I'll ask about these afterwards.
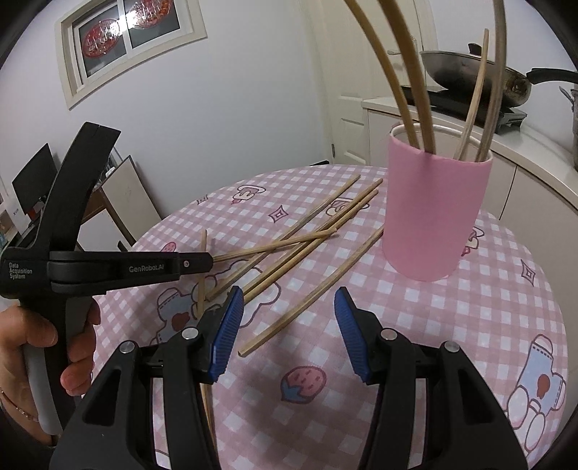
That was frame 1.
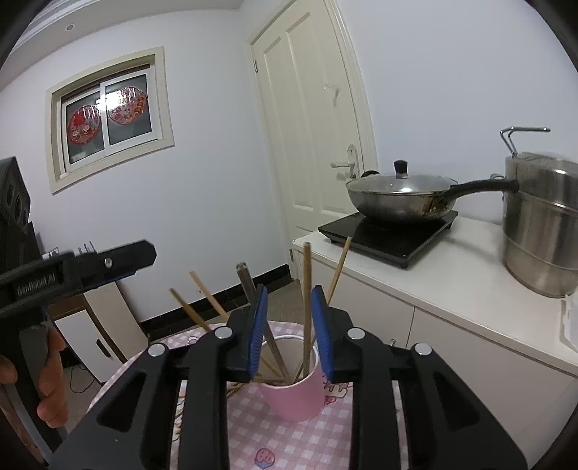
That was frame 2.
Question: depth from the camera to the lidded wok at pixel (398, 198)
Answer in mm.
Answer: 430 mm.

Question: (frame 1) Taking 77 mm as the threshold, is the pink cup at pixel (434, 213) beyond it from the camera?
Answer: Yes.

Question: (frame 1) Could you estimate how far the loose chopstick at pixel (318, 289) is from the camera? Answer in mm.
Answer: 178 mm.

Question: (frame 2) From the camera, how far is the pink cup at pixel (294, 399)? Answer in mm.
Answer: 198 mm.

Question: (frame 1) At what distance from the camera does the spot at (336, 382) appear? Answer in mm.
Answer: 120 mm.

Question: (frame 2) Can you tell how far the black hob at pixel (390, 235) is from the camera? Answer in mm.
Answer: 482 mm.

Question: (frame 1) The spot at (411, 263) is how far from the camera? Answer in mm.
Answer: 158 mm.

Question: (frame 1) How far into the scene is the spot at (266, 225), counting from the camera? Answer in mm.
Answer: 261 mm.

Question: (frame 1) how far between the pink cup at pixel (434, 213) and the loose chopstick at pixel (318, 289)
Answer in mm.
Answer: 106 mm.

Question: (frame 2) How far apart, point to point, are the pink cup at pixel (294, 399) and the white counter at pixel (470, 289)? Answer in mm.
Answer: 343 mm.

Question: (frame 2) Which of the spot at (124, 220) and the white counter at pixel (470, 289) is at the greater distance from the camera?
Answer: The spot at (124, 220).

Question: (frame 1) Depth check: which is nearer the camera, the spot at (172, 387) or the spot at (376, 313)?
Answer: The spot at (172, 387).

